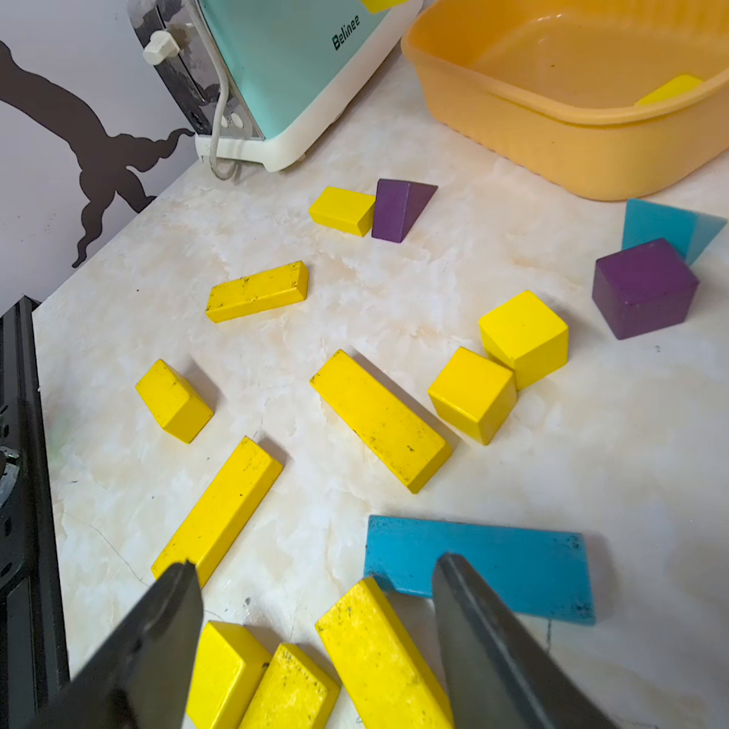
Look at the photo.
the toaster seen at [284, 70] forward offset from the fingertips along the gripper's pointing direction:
39 cm
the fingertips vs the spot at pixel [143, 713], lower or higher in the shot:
higher
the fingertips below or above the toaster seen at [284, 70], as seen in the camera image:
below
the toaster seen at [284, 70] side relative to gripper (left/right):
left
